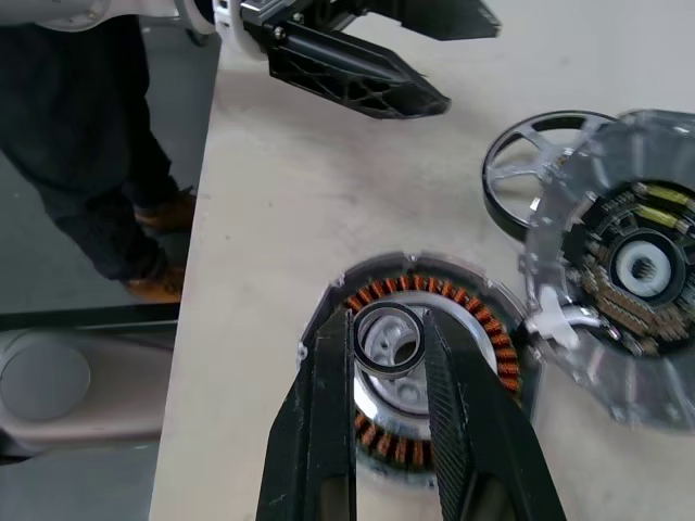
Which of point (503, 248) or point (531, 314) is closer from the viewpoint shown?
point (531, 314)

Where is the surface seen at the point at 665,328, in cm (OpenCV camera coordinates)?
(8.6, 1.8, 11.4)

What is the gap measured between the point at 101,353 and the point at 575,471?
29.2 cm

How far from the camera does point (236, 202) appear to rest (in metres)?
0.238

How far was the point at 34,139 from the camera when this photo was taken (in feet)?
1.930

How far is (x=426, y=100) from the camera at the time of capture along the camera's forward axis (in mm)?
172

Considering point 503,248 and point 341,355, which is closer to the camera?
point 341,355

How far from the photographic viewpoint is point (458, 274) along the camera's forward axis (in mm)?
163

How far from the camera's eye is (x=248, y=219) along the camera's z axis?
0.231m

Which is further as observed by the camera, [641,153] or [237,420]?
[237,420]

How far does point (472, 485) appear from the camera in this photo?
0.061 m

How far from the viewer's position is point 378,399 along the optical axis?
13.6cm

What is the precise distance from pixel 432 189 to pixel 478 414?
0.190 meters

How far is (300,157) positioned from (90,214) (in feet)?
1.970

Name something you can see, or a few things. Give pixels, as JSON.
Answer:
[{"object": "small dark ring", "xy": [387, 334]}]

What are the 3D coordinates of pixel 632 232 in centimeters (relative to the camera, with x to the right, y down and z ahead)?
(8.0, -0.8, 11.8)

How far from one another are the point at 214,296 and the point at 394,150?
5.45 inches

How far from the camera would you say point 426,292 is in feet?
0.521
